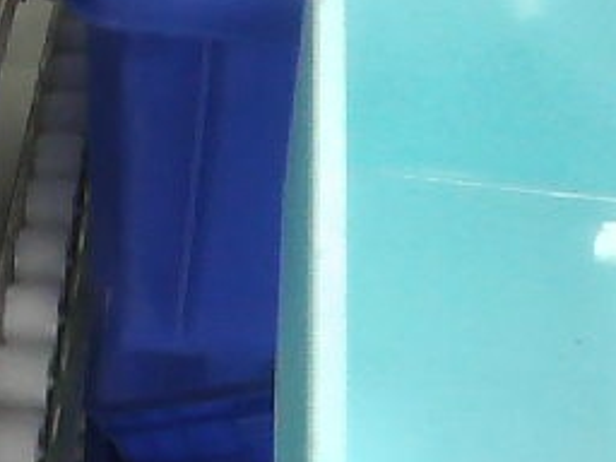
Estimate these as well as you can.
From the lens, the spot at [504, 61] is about twenty-four centimetres away.
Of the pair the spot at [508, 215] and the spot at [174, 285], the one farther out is the spot at [174, 285].
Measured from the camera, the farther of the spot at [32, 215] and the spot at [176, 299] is the spot at [32, 215].
